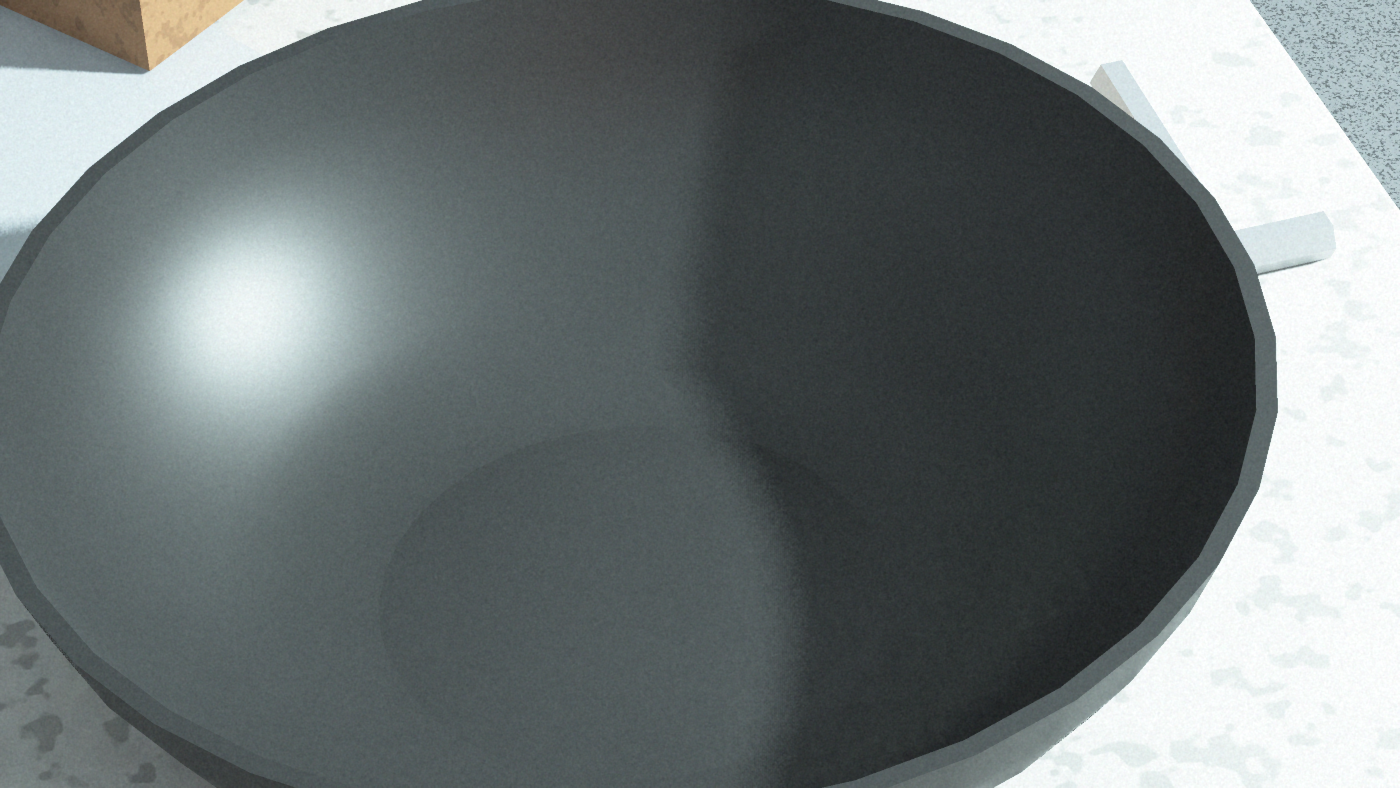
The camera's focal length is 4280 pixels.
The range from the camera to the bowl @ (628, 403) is 667 mm.
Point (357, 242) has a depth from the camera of 668 mm.
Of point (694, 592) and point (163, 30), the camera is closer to point (694, 592).
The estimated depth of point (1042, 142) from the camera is 653 mm.
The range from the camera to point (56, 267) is 629 mm.
